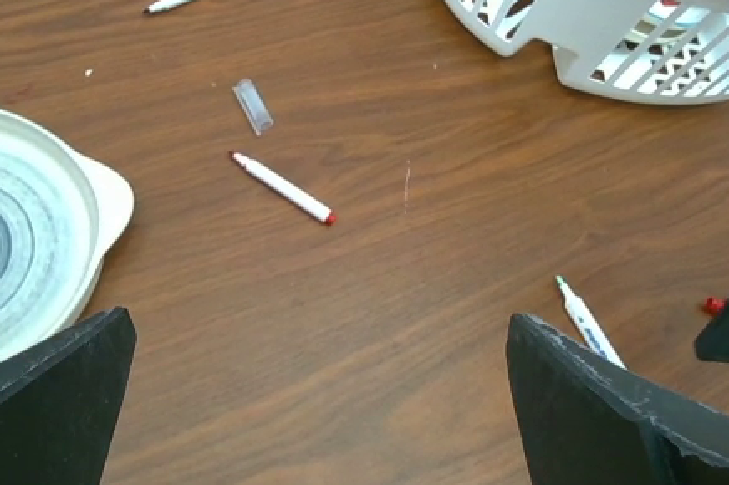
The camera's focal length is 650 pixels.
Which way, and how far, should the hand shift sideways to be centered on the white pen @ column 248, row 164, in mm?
left 63 millimeters
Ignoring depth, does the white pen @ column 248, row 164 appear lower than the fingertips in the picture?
no
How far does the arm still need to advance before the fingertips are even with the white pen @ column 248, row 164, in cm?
24.9 centimeters
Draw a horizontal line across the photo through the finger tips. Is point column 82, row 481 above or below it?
below
